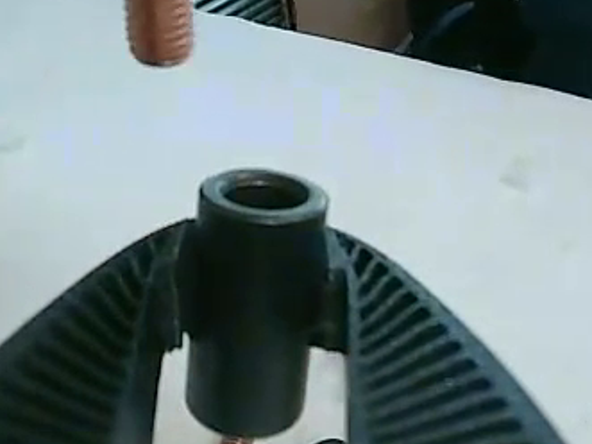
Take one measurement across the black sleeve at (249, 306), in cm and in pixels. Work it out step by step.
Physical size ≈ 4.3 cm
Opposite edges: (237, 439), (262, 168)
Size in pixels = √((262 − 237)² + (439 − 168)²) = 272 px
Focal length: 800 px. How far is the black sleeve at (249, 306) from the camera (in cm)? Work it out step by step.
Depth = focal length × physical size ÷ size in pixels = 800 × 4.3 ÷ 272 = 12.6 cm
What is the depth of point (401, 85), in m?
0.483
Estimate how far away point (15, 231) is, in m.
0.352
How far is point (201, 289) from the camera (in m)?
0.123
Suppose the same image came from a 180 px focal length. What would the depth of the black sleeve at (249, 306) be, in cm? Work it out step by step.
Depth = focal length × physical size ÷ size in pixels = 180 × 4.3 ÷ 272 = 2.8 cm
